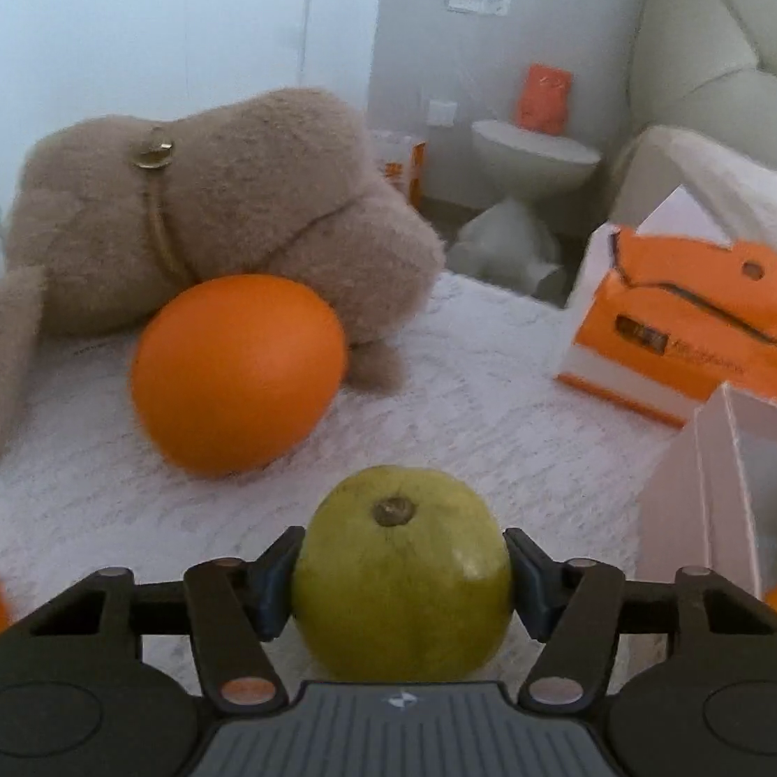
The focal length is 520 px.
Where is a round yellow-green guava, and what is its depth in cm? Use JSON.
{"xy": [401, 573], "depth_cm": 10.0}
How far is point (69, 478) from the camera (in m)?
0.185
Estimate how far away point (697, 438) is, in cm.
17.0
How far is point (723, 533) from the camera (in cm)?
13.0
